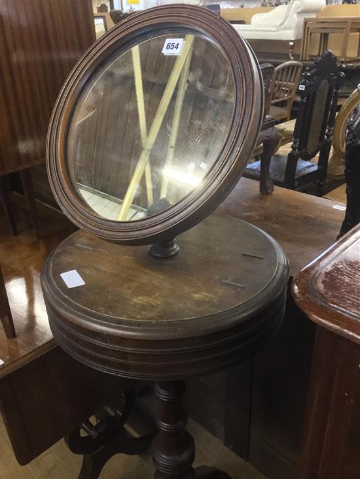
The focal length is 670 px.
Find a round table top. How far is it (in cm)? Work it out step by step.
Position in the image: (167, 300)
Edge pixels: (48, 312), (285, 287)
Size in the image = sqrt((285 - 48)**2 + (312 - 287)**2) = 238 px
Physical size ~ 39.8 cm
Distance = focal length * physical size / size in the image = 670 * 39.8 / 238 = 112.0 cm
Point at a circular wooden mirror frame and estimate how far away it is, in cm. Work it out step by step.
Position in the image: (227, 155)
Edge pixels: (97, 236), (225, 20)
Size in the image = sqrt((225 - 97)**2 + (236 - 20)**2) = 251 px
Physical size ~ 41.3 cm
Distance = focal length * physical size / size in the image = 670 * 41.3 / 251 = 110.2 cm
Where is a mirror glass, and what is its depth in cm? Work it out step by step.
Position in the image: (151, 125)
Edge pixels: (92, 210), (210, 39)
Size in the image = sqrt((210 - 92)**2 + (210 - 39)**2) = 208 px
Physical size ~ 36.7 cm
Distance = focal length * physical size / size in the image = 670 * 36.7 / 208 = 118.2 cm
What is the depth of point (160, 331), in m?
1.041
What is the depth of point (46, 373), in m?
1.384
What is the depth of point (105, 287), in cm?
115.3
